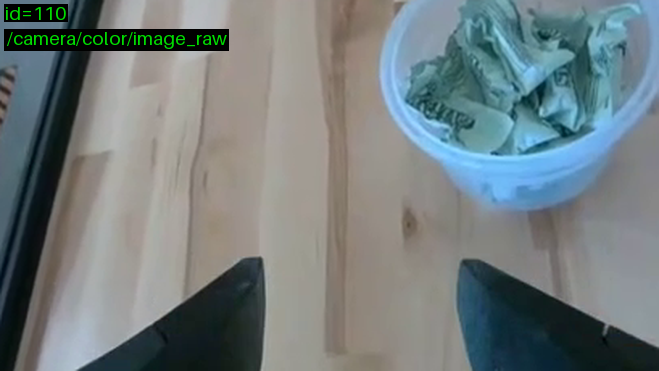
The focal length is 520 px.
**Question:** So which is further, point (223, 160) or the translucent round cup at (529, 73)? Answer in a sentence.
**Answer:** The more distant is point (223, 160).

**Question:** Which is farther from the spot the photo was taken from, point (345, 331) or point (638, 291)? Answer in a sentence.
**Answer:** Point (345, 331) is the more distant one.

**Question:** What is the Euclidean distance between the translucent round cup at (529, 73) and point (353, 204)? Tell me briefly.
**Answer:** Roughly 12.9 centimeters in a straight line.

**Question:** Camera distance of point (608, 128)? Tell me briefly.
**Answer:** Close to 17.9 centimeters.

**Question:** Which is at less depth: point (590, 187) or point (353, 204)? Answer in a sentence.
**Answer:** That's point (590, 187).

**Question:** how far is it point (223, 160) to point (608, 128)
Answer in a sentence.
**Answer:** I get 23.7 centimeters.

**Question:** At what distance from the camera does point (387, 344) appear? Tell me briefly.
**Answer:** 26.2 centimeters or so.

